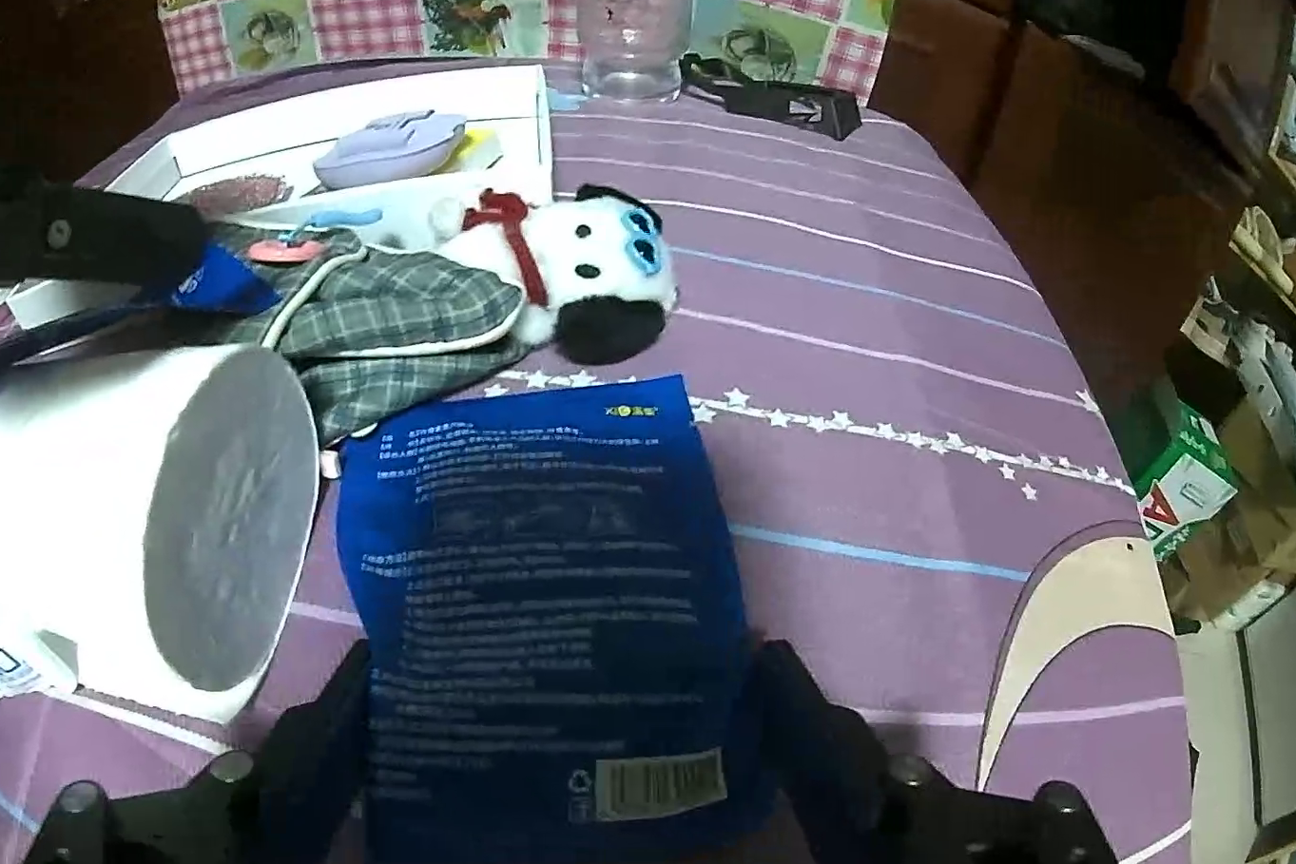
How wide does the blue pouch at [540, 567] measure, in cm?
8.1 cm

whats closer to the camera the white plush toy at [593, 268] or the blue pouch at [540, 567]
Closer: the blue pouch

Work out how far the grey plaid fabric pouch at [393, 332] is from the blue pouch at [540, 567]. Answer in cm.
That's roughly 7.1 cm.

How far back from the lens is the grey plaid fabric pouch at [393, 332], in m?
The grey plaid fabric pouch at [393, 332] sits about 0.140 m away.

